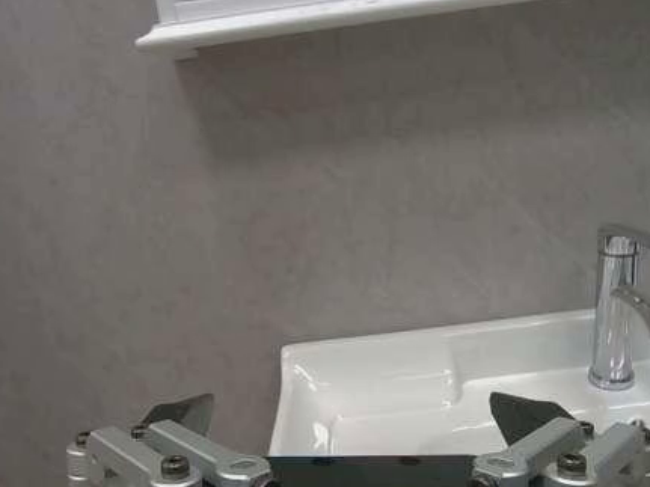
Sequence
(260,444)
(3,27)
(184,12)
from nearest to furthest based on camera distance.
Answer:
(184,12), (3,27), (260,444)

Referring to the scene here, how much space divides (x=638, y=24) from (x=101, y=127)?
24.73 inches

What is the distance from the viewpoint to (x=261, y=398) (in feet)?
2.588

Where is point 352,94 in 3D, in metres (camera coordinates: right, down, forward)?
(0.031, -0.172, 0.694)

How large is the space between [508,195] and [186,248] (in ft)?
1.316

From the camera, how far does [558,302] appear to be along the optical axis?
751 millimetres

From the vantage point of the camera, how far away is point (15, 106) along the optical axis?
0.705 m

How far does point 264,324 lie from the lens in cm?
76.4

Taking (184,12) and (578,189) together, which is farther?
(578,189)

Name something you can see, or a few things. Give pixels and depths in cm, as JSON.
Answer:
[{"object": "chrome tap", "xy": [617, 305], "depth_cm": 66.1}]

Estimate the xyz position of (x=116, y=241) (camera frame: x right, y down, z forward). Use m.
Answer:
(-0.261, -0.001, 0.741)

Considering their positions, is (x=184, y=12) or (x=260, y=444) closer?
(x=184, y=12)

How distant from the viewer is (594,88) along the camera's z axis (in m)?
0.688

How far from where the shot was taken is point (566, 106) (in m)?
0.693

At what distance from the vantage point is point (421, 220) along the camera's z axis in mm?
728

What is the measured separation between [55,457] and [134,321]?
0.244 meters

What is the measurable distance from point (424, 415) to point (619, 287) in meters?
0.261

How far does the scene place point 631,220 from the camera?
724mm
